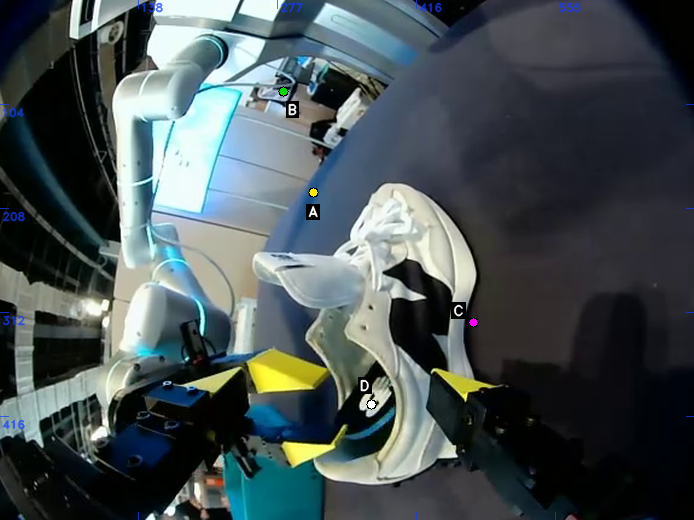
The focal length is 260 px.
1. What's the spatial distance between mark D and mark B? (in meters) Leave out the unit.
3.26
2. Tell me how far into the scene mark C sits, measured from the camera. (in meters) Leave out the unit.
0.20
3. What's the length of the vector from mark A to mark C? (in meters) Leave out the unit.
0.55
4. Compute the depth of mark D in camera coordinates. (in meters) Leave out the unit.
0.16
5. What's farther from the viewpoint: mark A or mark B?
mark B
